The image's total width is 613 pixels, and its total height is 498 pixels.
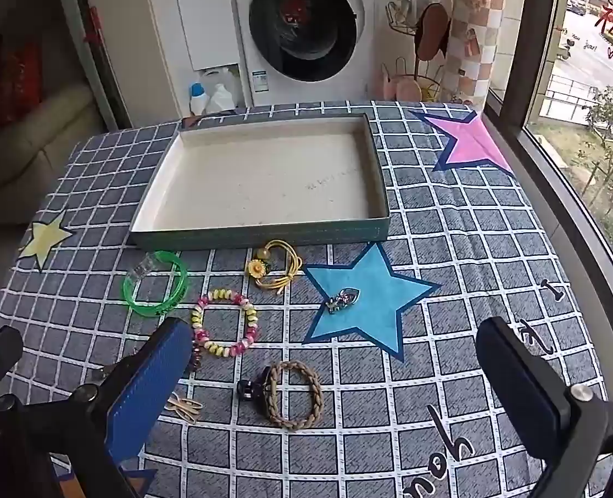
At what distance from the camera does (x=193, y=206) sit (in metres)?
0.410

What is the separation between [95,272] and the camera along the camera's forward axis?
36.2 cm

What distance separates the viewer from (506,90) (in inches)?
40.37

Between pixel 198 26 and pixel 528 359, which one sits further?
pixel 198 26

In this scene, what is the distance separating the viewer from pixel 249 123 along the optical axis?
0.468 metres

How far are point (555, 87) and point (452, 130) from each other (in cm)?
100.5

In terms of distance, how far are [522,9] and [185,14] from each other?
141.0 centimetres

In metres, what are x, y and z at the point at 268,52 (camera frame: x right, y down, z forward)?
(-0.178, -0.846, 1.288)

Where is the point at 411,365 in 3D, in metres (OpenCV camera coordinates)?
(0.088, 0.101, 0.269)

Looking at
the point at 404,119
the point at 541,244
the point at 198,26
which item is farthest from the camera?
the point at 198,26

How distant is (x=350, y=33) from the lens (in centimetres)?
104.9

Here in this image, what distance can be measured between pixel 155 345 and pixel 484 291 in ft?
1.001

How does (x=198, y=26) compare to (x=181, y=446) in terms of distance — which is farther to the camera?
(x=198, y=26)

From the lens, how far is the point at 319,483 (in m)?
0.216

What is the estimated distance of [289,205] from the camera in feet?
1.288

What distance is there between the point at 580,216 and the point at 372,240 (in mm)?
880

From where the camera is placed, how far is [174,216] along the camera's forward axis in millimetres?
403

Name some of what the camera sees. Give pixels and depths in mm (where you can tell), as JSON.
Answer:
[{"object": "small brooch", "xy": [341, 301], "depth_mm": 311}, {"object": "empty shallow tray", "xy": [259, 237], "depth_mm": 349}, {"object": "green bangle", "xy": [156, 285]}, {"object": "braided ring", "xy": [293, 395]}, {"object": "table", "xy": [451, 399], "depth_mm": 244}, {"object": "yellow hair tie", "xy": [278, 266]}]
